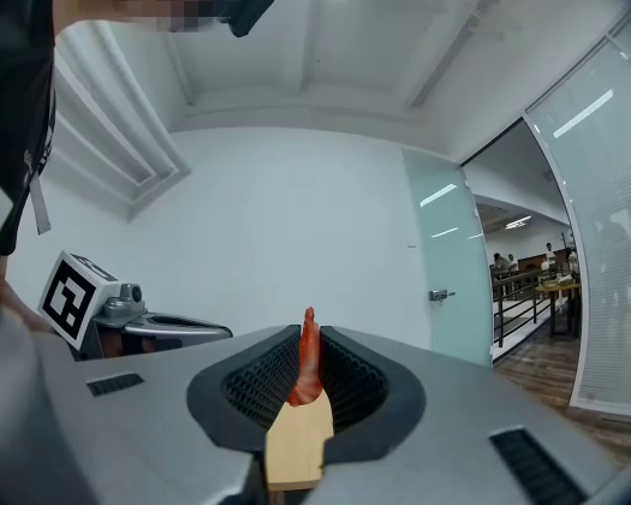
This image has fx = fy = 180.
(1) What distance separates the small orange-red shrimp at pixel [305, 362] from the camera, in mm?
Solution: 97 millimetres
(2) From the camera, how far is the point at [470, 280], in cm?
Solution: 134.8 centimetres
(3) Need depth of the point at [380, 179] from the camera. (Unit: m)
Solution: 1.444 metres
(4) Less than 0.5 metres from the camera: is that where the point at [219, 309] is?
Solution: nope
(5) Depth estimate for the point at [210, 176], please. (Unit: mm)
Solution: 1243 millimetres
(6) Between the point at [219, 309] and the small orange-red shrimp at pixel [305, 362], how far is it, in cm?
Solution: 121.3 centimetres
